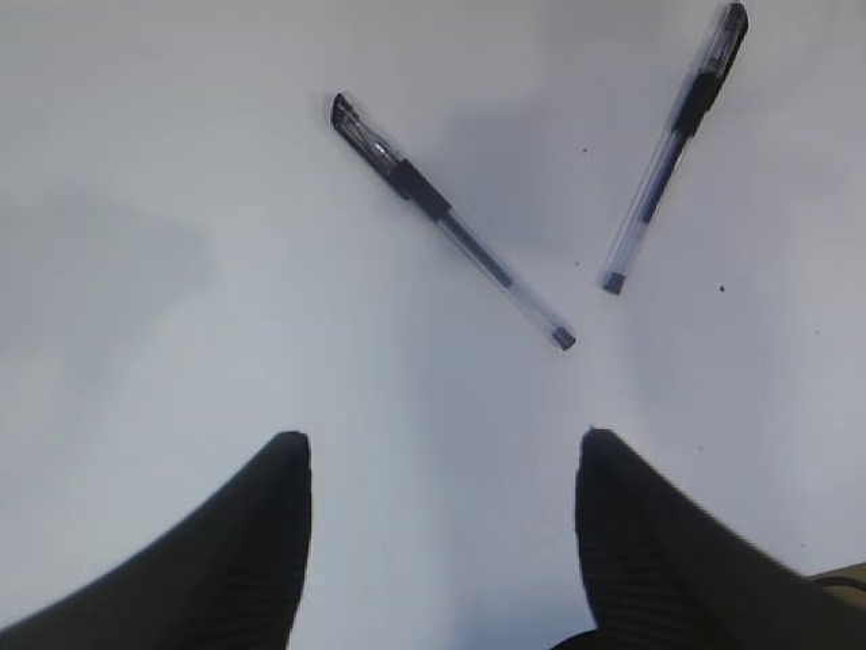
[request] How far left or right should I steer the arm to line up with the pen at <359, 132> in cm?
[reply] 3.6 centimeters to the left
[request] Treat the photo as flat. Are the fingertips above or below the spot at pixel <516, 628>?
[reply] above
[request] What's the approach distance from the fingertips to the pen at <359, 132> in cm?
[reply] 19.9 centimeters
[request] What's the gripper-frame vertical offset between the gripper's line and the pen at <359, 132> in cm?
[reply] 3.7 centimeters up
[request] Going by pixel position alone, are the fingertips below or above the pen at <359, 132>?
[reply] below
